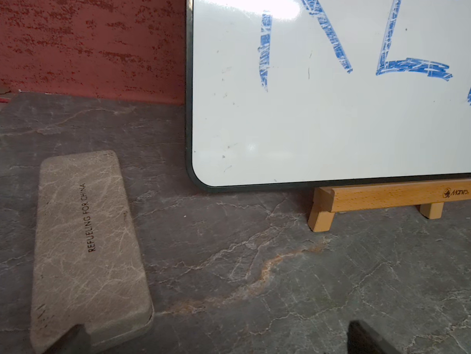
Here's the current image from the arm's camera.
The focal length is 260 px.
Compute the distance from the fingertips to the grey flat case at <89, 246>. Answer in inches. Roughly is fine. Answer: 5 inches in a straight line.
